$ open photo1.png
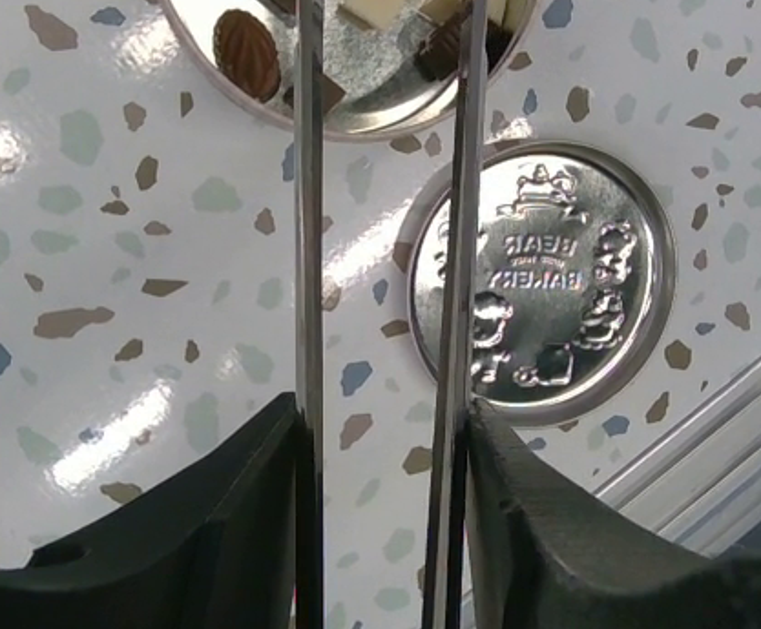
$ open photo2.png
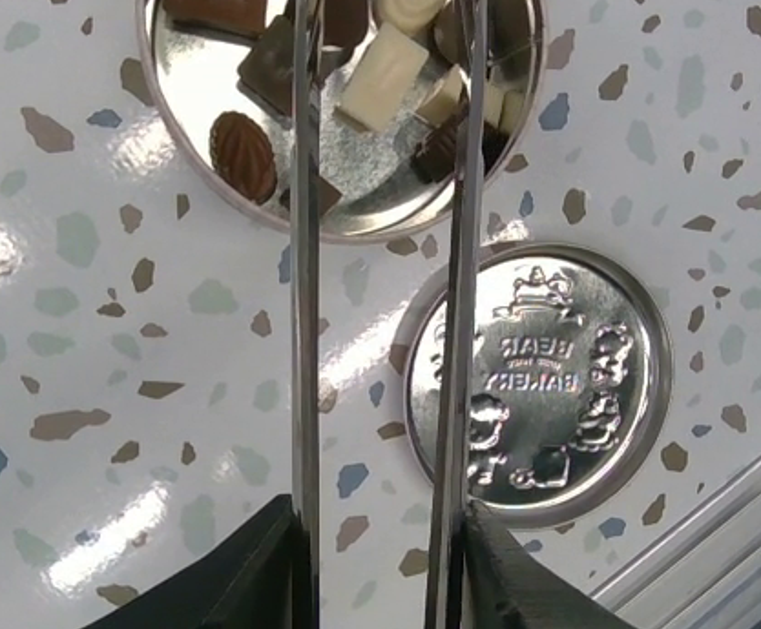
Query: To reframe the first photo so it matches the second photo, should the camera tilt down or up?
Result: Up.
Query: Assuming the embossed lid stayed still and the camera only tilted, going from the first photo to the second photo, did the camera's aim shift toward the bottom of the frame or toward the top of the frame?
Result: Toward the top of the frame.
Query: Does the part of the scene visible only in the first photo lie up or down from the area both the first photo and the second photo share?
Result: Down.
